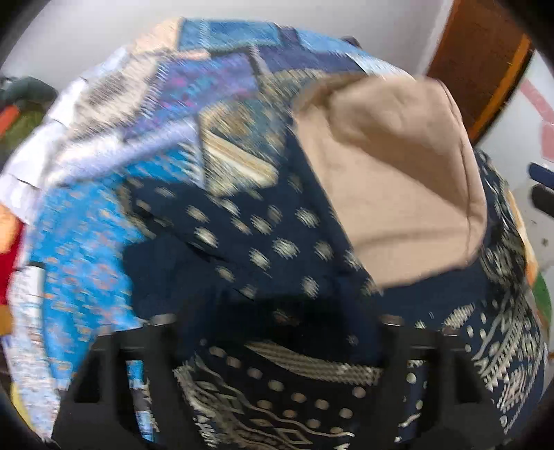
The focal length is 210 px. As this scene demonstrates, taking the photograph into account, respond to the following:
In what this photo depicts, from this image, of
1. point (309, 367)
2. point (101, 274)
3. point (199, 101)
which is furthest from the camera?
point (199, 101)

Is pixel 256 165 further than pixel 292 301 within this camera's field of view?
Yes

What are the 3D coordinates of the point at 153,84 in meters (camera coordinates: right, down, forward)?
(-0.231, -0.258, 0.285)

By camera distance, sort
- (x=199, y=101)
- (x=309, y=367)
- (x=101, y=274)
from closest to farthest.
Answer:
(x=309, y=367) → (x=101, y=274) → (x=199, y=101)

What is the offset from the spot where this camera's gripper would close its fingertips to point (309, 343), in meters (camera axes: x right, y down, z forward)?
(0.022, 0.049, 0.000)

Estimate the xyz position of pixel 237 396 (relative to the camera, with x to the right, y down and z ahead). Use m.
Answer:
(-0.031, 0.135, 0.123)

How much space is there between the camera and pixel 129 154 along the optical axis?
209mm

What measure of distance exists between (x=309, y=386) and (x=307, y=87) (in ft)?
0.94

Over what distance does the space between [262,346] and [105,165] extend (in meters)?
0.28

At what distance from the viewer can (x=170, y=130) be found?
0.704 feet

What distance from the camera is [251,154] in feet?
0.67

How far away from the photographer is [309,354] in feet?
0.42

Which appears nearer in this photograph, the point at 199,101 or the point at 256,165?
the point at 256,165

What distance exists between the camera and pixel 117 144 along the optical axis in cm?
21.8

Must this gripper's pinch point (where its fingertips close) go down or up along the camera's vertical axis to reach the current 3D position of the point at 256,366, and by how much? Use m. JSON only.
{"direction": "down", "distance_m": 0.072}

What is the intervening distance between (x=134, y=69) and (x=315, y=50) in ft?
1.29

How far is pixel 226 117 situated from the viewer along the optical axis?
20.9 centimetres

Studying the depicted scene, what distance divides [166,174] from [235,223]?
114mm

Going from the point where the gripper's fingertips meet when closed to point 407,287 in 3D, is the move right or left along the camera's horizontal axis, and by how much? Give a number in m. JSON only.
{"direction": "right", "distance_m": 0.103}

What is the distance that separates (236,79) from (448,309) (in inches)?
14.61

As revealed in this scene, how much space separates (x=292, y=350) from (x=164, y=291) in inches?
4.48

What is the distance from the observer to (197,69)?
0.32m

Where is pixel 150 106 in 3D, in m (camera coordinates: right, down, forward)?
(-0.207, -0.190, 0.262)

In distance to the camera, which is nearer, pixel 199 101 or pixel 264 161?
pixel 264 161

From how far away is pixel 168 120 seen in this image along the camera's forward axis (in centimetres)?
22.6

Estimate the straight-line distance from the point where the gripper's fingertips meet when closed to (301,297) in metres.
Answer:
0.02

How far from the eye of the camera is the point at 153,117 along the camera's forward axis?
0.789ft
